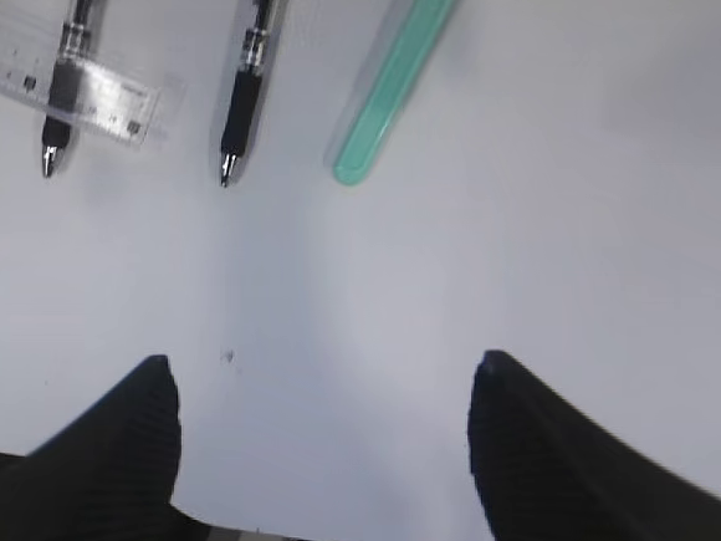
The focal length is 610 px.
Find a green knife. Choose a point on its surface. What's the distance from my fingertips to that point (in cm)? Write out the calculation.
Where the fingertips would meet: pixel (319, 370), depth ≈ 12.1 cm
Green knife: pixel (398, 80), depth ≈ 27.0 cm
Ahead = object depth - fingertip depth = 27.0 - 12.1 = 14.9 cm
Right of the fingertips ≈ 3.3 cm
Down from the fingertips ≈ -9.7 cm
Straight-line distance = √(ahead² + right² + down²) = √(14.9² + 3.3² + (-9.7)²) = 18.1 cm
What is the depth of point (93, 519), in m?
0.079
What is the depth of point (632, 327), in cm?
29.2
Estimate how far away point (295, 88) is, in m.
0.282
